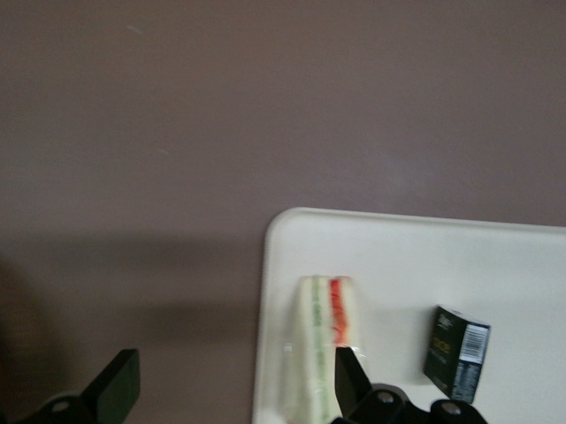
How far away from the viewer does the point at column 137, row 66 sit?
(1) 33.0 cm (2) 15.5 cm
1
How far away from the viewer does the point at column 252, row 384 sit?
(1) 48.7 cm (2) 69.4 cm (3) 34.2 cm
3
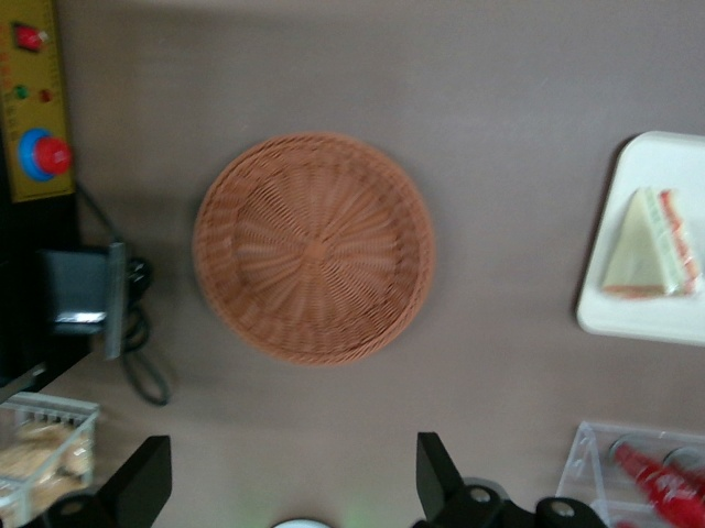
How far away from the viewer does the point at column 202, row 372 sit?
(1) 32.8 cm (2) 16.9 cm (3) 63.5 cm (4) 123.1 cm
3
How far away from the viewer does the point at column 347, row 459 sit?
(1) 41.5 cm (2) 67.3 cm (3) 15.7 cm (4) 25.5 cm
2
